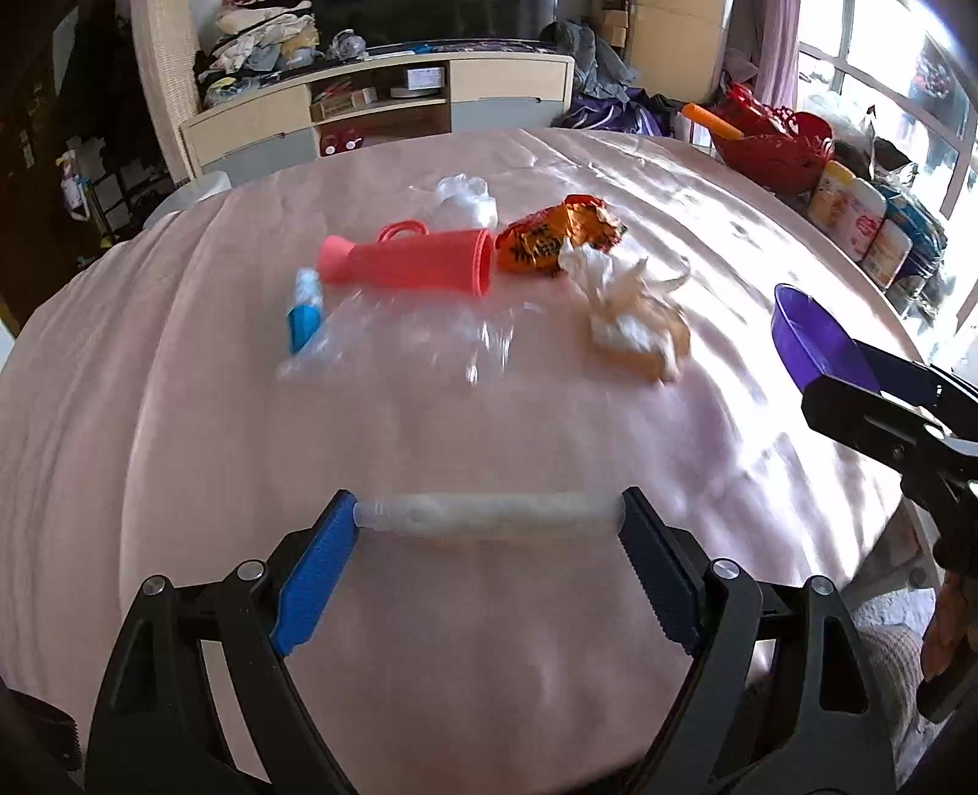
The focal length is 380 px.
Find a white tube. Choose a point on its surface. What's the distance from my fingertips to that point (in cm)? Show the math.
Where the fingertips would meet: at (489, 492), depth ≈ 13.1 cm
White tube: at (568, 512), depth ≈ 11.0 cm
Forward = object depth − fingertip depth = 11.0 − 13.1 = -2.1 cm
Right of the fingertips ≈ 2.4 cm
Down from the fingertips ≈ 0.1 cm
Straight-line distance = √(forward² + right² + down²) = √((-2.1)² + 2.4² + 0.1²) = 3.2 cm
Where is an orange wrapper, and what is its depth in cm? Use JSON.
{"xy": [527, 244], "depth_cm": 17.6}
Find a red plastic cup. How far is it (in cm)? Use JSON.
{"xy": [422, 260], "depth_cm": 16.4}
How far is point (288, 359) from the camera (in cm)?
15.8
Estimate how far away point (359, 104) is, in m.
1.026
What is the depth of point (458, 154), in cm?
31.5
